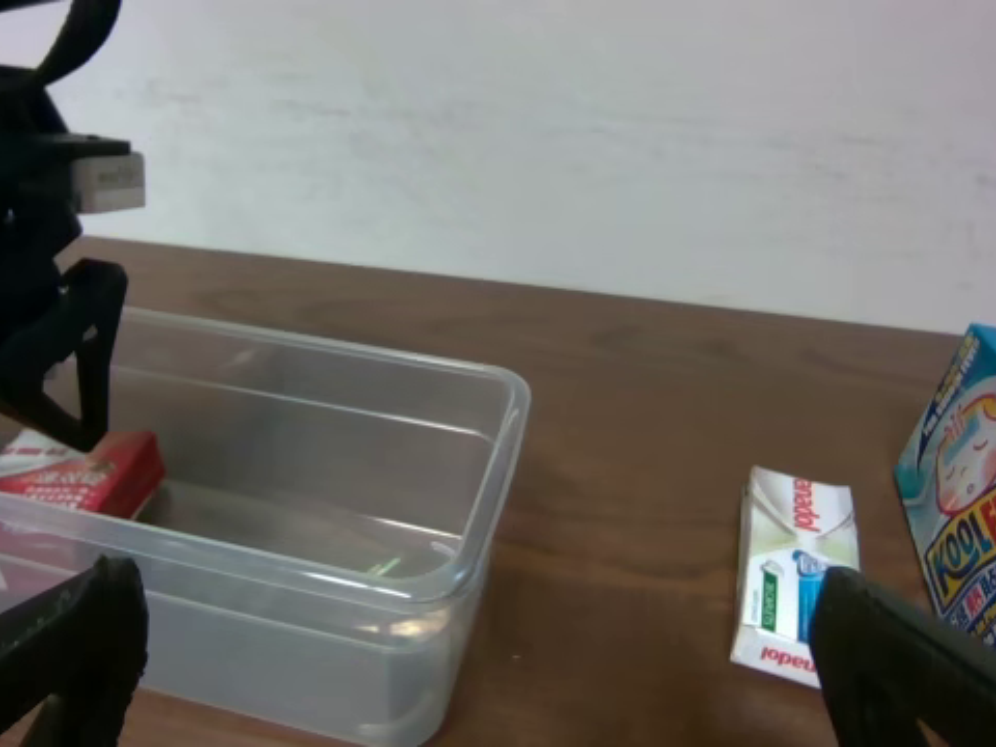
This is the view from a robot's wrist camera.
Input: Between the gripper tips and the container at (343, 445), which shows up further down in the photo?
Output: The gripper tips.
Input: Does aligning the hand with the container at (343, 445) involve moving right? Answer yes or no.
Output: No.
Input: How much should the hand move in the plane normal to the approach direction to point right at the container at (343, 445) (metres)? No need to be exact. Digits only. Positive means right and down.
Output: -0.07, 0.10
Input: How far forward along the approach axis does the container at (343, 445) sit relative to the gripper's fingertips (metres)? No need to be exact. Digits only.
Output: 0.22
